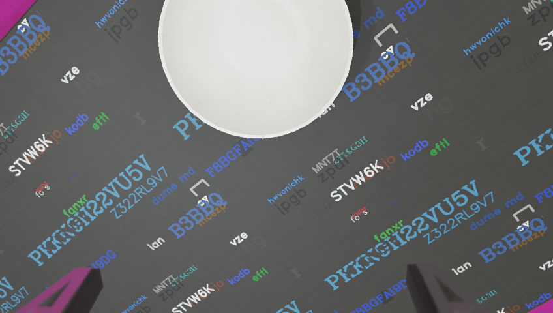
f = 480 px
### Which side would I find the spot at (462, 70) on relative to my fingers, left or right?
right

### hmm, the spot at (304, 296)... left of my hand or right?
right

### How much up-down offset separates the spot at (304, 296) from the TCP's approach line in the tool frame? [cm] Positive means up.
-26.7

